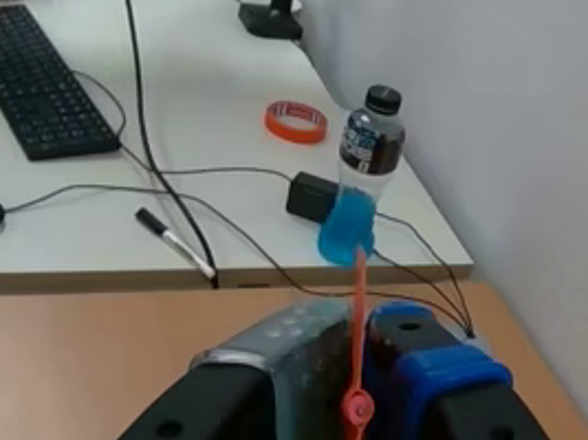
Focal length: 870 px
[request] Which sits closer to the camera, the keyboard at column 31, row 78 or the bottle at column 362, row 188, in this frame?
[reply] The bottle
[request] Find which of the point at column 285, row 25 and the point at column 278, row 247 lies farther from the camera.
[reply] The point at column 285, row 25
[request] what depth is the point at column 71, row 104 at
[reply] 4 feet
